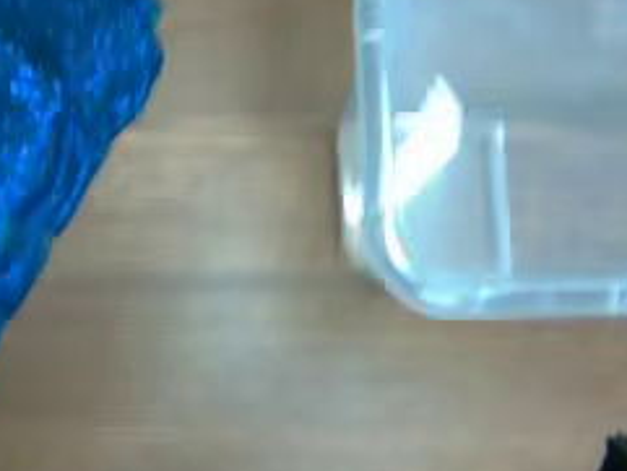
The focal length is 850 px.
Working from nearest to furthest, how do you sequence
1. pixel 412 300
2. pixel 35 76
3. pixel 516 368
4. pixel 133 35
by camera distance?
pixel 412 300
pixel 35 76
pixel 133 35
pixel 516 368

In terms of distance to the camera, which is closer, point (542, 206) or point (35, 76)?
point (35, 76)

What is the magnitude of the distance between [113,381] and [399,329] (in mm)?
131

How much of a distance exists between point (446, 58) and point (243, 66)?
0.097m

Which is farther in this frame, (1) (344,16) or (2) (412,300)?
(1) (344,16)

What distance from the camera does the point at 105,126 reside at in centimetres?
36.3

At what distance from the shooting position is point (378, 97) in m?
0.278

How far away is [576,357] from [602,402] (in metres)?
0.022

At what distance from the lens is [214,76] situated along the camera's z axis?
398 millimetres

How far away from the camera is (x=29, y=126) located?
1.053 ft

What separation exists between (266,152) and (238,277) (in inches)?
2.37

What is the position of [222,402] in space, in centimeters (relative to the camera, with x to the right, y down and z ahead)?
(-4.2, 7.3, 38.0)

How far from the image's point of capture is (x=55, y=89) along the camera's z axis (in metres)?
0.326

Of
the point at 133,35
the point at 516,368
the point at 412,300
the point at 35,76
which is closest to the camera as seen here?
the point at 412,300

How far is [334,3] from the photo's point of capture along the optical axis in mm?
412

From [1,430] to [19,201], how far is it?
0.358 ft

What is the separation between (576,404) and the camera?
40.7 centimetres

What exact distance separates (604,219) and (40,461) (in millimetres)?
279

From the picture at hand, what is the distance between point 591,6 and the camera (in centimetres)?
42.8

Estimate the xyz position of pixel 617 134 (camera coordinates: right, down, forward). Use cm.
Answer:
(14.1, -4.9, 42.2)

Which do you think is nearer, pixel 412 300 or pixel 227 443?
pixel 412 300

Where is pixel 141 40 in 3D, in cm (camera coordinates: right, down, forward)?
(-7.9, -8.9, 37.4)

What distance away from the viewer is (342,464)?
38.6cm
